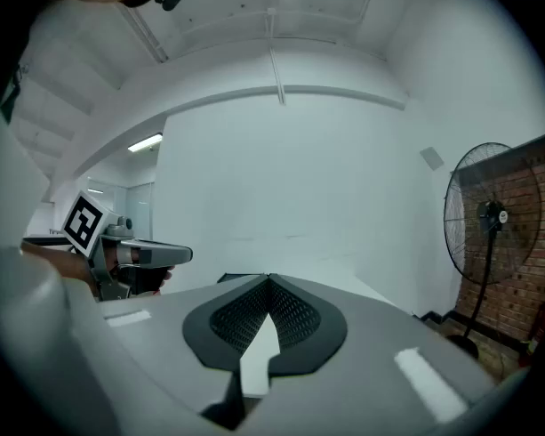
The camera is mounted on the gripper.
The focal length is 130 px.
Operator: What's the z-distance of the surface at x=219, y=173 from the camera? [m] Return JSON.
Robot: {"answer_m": 0.798}
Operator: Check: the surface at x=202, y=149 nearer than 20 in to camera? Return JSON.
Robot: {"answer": false}
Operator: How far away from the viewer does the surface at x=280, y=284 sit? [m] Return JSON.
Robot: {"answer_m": 0.091}
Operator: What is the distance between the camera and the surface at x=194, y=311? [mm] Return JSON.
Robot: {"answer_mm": 56}
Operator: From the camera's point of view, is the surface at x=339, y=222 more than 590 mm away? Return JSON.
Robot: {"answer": true}
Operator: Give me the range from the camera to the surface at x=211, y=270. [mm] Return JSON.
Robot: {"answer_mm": 776}
